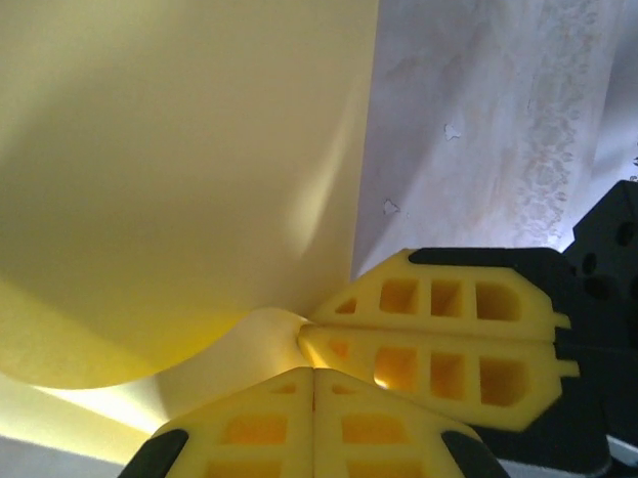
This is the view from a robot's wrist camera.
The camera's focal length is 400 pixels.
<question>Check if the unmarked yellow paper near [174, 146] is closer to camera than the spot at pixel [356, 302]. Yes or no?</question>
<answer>yes</answer>
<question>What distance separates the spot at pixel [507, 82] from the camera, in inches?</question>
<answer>~8.4 inches</answer>
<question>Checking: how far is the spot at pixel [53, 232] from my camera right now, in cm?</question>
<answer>~6.4 centimetres</answer>
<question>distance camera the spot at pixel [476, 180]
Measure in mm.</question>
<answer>~206 millimetres</answer>
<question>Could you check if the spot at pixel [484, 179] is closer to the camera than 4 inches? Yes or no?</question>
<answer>no</answer>
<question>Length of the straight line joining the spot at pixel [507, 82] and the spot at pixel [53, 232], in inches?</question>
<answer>~8.7 inches</answer>
